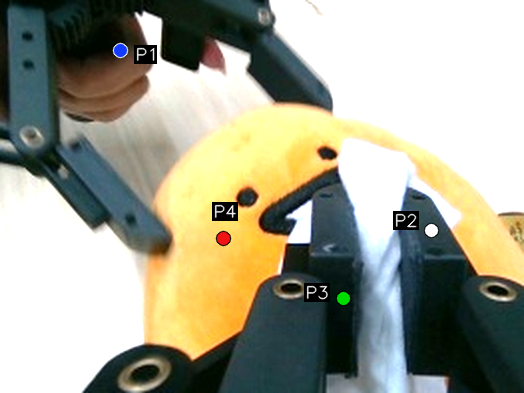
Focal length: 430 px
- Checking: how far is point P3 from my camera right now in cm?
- It's roughly 7.2 cm from the lens.
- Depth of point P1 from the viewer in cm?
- Roughly 18.7 cm.
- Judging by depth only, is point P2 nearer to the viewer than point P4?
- Yes.
